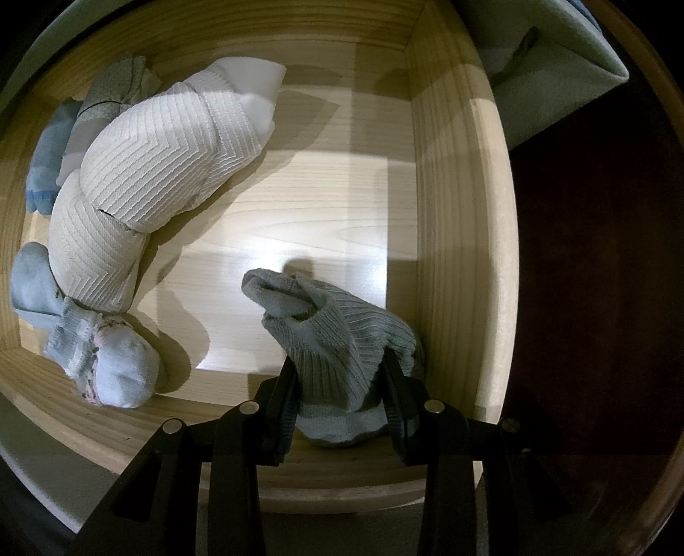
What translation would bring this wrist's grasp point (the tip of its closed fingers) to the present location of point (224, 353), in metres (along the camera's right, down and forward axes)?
(-0.064, -0.003, 0.003)

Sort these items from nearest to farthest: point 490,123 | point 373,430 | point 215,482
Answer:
point 215,482
point 490,123
point 373,430

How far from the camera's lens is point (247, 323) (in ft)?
0.434

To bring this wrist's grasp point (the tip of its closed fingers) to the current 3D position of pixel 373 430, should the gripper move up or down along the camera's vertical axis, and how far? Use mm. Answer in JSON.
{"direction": "down", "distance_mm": 28}

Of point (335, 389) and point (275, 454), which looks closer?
point (275, 454)

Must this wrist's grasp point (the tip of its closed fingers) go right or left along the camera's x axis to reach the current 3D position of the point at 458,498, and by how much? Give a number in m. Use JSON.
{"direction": "right", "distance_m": 0.027}

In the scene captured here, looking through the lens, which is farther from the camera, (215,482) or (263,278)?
(263,278)

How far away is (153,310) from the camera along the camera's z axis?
0.125 metres

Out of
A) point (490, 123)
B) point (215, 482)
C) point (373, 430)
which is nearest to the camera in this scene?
point (215, 482)

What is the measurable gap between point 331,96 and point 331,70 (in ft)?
0.080

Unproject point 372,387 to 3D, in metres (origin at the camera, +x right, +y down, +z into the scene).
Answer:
(0.014, 0.040, 0.106)

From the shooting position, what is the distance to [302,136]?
13.0cm

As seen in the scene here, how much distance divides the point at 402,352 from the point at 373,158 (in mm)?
108

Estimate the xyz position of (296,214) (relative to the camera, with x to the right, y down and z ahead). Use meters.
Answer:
(-0.022, -0.041, 0.131)

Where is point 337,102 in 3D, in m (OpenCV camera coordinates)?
(-0.001, -0.117, 0.131)

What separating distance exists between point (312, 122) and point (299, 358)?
0.423ft

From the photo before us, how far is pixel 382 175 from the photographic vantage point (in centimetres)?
13.8

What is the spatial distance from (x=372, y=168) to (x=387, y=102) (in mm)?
55

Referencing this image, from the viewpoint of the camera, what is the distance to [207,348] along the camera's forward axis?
13.1 cm

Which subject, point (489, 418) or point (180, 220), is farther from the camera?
point (180, 220)

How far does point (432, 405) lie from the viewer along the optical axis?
0.076 meters

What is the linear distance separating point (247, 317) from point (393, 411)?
0.287 ft

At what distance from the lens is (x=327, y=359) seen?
0.340ft

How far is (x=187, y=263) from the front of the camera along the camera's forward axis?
0.415ft

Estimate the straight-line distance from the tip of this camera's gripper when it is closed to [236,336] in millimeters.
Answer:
58

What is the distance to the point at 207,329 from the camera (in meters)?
0.130

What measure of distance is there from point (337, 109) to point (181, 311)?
15.0 cm
